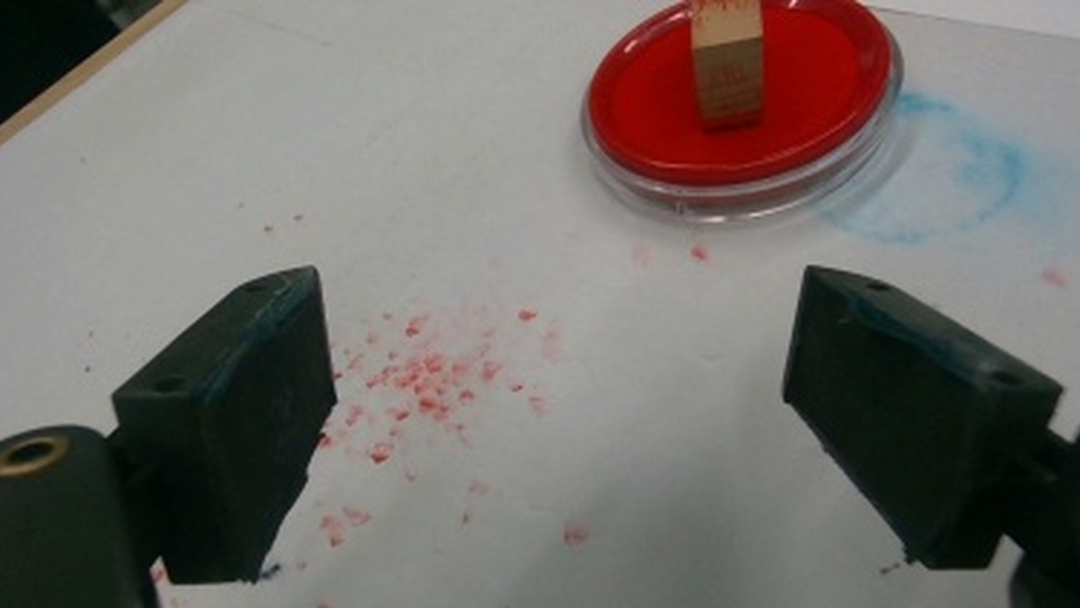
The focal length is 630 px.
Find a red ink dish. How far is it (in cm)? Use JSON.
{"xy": [732, 174], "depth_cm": 14.6}
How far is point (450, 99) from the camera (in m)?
0.224
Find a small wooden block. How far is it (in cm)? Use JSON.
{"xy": [727, 27], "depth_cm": 13.9}
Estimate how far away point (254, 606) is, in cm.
13.8
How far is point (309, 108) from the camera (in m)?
0.252
